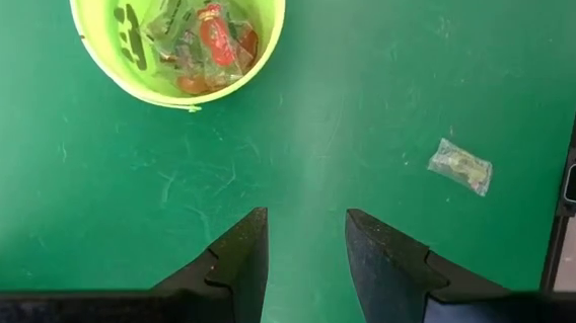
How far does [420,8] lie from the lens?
0.362m

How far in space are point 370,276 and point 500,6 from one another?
0.412 meters

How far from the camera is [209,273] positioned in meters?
0.063

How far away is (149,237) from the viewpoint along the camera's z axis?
34.6 cm

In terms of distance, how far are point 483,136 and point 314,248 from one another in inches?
9.05

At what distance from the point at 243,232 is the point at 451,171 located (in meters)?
0.351

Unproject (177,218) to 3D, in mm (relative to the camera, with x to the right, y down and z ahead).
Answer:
(-118, 61, 348)

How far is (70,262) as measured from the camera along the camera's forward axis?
34.0 centimetres

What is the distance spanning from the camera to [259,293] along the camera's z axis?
0.286 ft

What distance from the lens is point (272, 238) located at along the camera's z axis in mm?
360

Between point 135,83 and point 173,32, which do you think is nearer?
point 135,83

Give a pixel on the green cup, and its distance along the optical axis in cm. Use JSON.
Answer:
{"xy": [176, 35], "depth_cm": 29.9}

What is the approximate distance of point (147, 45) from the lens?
0.989 feet

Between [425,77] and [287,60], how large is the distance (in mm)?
154

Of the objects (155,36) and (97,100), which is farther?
(97,100)

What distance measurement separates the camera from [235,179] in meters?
0.352

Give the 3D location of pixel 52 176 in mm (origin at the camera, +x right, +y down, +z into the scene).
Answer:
(-246, 16, 333)

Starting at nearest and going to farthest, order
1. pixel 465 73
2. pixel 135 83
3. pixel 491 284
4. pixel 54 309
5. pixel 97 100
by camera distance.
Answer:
pixel 54 309 → pixel 491 284 → pixel 135 83 → pixel 97 100 → pixel 465 73
